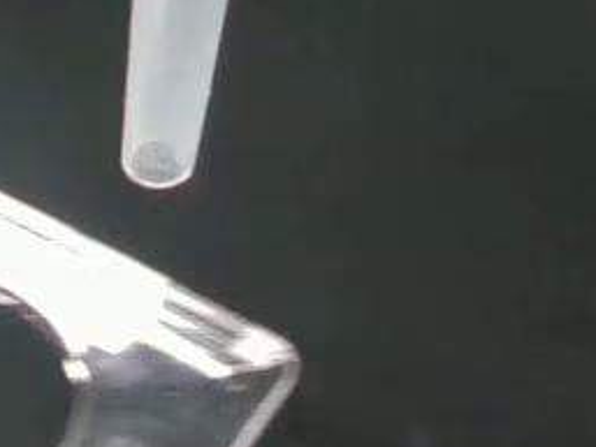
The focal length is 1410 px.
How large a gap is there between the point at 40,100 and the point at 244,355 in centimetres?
33.1

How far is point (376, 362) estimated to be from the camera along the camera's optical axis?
46.6cm

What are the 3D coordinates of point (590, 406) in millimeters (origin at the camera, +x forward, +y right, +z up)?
(464, 97, -61)

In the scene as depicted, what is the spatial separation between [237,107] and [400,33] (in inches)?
3.55

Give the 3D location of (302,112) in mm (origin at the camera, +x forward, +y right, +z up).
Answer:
(552, 2, 43)

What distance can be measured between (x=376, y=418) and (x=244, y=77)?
17.1cm

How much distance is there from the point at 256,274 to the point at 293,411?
0.195 feet

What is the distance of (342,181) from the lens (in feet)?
1.726

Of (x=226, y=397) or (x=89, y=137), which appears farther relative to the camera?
(x=89, y=137)

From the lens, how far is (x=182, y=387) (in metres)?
0.216

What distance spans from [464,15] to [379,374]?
212mm

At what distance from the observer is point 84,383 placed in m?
0.214

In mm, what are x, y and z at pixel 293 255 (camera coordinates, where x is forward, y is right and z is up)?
(496, -2, -11)

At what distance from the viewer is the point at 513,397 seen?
462 millimetres

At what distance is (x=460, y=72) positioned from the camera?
1.917 feet

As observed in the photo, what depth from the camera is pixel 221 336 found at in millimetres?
224

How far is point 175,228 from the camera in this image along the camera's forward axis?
1.632 ft

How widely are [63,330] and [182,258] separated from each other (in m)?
0.266

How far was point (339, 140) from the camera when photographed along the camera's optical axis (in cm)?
54.3

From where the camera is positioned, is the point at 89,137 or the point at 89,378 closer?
the point at 89,378
